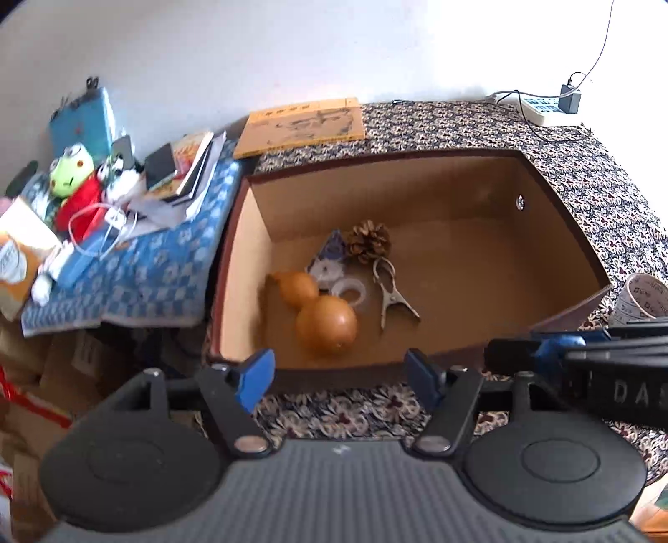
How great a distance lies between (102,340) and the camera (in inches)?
27.78

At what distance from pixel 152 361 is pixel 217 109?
67.8 centimetres

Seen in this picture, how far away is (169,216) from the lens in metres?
0.47

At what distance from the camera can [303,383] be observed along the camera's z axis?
215mm

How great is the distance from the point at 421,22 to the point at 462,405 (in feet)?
2.23

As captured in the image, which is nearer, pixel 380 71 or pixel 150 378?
pixel 150 378

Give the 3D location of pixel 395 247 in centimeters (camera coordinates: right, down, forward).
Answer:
(6.1, -3.6, 36.1)

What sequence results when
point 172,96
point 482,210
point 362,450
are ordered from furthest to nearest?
point 172,96, point 482,210, point 362,450

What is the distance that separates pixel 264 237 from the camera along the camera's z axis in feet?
1.17

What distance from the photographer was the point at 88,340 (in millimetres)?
848

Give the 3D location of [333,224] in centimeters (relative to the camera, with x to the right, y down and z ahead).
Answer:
(-1.3, -6.4, 37.0)

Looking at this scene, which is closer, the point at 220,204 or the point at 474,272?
the point at 474,272

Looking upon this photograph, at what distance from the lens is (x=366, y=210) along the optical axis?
35.6 centimetres

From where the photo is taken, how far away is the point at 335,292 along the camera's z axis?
320 mm

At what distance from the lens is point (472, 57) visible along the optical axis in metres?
0.50

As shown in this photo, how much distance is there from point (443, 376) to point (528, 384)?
30 mm

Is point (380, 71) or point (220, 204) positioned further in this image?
point (380, 71)

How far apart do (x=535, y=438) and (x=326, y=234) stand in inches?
13.51

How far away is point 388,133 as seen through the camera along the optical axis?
520 millimetres

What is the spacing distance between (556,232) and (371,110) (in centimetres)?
48.2

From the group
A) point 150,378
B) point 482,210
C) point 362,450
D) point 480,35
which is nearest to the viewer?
point 362,450

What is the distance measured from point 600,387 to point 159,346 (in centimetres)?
89.8

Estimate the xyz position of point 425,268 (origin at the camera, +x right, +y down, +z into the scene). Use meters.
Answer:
(0.091, -0.011, 0.340)
